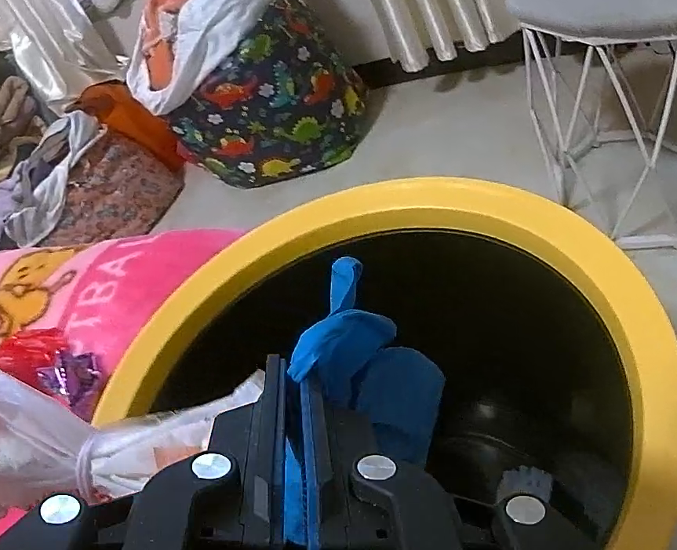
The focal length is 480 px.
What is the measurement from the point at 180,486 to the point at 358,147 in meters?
1.317

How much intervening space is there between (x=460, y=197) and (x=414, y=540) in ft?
0.658

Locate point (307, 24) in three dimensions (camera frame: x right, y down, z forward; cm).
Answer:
(-7.2, -65.9, 115.0)

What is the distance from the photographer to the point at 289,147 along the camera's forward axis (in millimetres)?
1237

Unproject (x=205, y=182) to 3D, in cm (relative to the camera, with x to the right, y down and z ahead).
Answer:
(-44.9, -31.5, 157.7)

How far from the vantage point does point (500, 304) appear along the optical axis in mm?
248

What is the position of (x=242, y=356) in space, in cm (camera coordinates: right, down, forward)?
(-5.9, 5.0, 28.9)

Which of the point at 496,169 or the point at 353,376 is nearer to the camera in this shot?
the point at 353,376

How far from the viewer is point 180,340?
267 mm

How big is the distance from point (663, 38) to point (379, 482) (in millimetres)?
630

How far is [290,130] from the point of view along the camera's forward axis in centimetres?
119.9

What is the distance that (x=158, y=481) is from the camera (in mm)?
73

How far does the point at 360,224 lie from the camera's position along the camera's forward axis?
0.889 feet

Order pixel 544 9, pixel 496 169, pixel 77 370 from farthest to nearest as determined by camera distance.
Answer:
pixel 496 169, pixel 544 9, pixel 77 370

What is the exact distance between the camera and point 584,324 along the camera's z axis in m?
0.196

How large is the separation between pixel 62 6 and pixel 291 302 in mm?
1743

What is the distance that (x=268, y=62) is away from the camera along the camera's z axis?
1066 mm

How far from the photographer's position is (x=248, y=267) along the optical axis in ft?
0.920

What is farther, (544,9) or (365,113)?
(365,113)

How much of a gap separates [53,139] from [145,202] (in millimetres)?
423

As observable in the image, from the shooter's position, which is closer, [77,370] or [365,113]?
[77,370]

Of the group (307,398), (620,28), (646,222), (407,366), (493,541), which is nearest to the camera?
(493,541)

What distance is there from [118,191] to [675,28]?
58.75 inches
